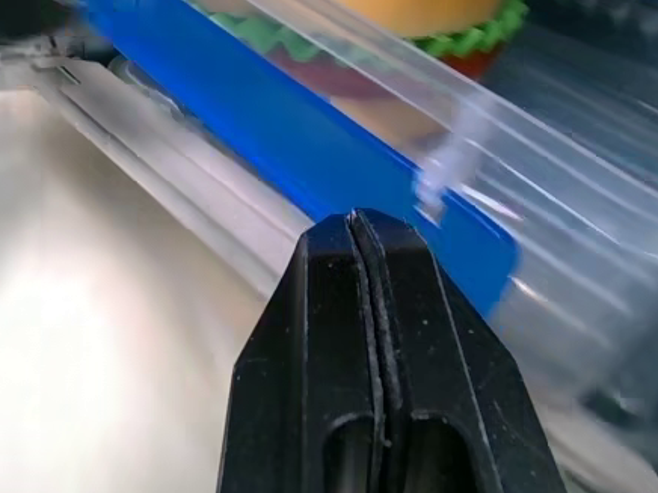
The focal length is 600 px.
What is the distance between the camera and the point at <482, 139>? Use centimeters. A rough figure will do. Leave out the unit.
10
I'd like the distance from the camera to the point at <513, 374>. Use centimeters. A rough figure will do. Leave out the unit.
6
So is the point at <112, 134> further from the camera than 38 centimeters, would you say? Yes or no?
no
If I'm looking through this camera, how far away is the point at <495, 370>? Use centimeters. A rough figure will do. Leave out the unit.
6
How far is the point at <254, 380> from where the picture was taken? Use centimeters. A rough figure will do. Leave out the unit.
6
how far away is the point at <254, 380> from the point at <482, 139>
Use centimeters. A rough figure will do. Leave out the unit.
6
